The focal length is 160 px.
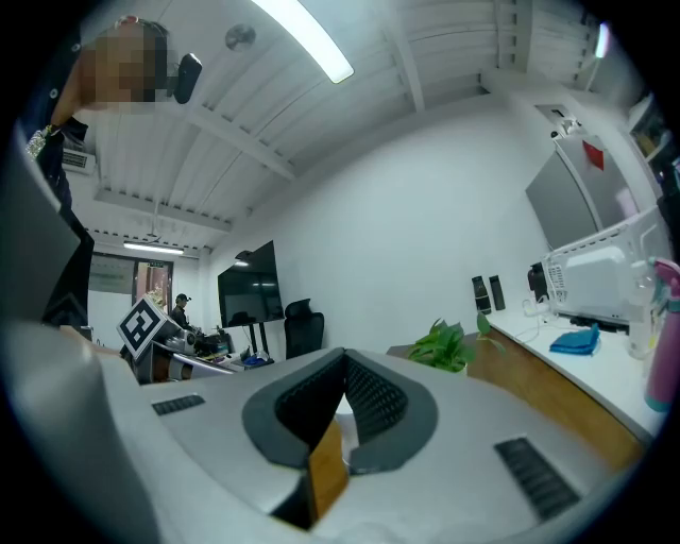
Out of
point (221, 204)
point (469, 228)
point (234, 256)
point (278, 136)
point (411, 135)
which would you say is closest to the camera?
point (469, 228)

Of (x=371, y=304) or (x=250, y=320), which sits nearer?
(x=371, y=304)

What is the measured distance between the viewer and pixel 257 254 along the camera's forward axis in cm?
144.3

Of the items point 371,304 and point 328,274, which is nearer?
point 371,304

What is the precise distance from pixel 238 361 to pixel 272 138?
2443 mm

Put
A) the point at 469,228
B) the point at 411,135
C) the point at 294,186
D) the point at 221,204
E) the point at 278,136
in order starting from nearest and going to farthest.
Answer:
the point at 469,228 < the point at 411,135 < the point at 278,136 < the point at 294,186 < the point at 221,204

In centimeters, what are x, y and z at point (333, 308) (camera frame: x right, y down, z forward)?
(-7.4, 34.6, 139.8)

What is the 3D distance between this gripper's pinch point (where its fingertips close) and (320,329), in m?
1.268

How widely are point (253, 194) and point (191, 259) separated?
2.668m

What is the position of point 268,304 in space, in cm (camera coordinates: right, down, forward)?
(-65.1, 30.9, 133.7)

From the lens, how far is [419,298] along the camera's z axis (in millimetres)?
1058

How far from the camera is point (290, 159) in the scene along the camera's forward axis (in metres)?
1.736

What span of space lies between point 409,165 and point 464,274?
0.982 metres

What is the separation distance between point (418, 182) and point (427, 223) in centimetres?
36.7

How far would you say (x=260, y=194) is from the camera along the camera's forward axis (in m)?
2.196

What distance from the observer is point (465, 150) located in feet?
2.978

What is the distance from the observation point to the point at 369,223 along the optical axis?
1301 millimetres

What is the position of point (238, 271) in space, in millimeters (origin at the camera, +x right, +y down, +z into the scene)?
(-1142, 19, 1602)

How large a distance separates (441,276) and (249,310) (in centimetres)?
172.9

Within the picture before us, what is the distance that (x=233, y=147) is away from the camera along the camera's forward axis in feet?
4.362

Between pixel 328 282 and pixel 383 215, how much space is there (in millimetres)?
748

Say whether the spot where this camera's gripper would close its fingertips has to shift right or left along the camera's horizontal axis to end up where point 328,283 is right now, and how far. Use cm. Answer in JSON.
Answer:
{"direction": "left", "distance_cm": 10.7}

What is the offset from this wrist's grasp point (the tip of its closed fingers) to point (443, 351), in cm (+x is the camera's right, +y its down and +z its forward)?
(26.0, 14.9, 22.6)

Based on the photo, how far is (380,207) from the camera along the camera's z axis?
1.260m

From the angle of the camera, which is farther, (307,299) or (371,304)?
(307,299)

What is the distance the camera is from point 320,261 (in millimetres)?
1520

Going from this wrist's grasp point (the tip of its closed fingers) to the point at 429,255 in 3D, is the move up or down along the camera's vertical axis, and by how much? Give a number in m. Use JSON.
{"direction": "up", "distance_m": 0.154}
